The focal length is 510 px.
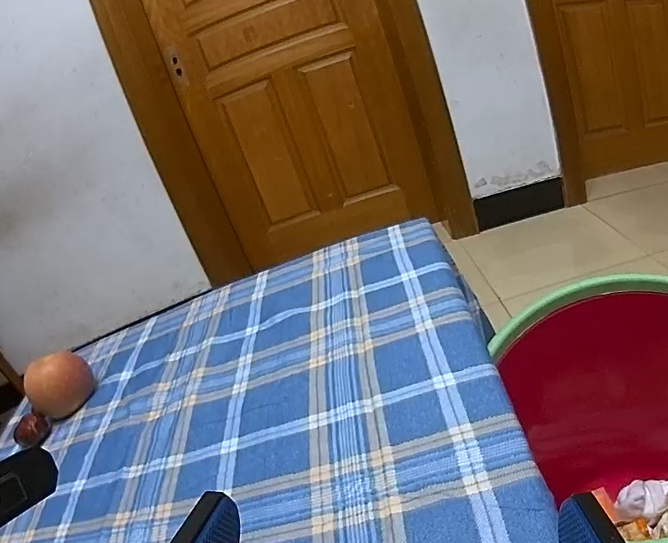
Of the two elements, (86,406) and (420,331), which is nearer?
(420,331)

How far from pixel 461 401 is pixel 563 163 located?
5.431ft

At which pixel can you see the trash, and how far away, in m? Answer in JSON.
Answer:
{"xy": [656, 503], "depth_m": 0.366}

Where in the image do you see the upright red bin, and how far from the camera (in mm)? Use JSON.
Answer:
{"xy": [654, 395], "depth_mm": 366}

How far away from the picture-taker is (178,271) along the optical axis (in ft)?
5.947

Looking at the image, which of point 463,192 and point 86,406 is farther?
point 463,192

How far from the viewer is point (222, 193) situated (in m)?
1.941

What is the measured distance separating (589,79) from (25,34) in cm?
208.3

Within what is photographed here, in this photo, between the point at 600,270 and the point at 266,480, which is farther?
the point at 600,270

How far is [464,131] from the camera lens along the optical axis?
164.2 centimetres

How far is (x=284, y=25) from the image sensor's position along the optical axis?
5.519 ft

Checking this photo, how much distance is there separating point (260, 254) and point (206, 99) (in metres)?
0.661

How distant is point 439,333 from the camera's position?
354mm

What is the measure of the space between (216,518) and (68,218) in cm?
187.1

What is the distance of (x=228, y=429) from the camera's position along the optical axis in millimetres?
347

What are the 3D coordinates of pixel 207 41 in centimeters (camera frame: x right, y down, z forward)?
(-47.7, -85.3, 170.1)

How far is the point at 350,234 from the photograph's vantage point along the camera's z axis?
2018mm

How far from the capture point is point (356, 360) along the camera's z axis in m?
0.362

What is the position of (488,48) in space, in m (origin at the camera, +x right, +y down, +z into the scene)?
(0.474, -0.754, 1.518)
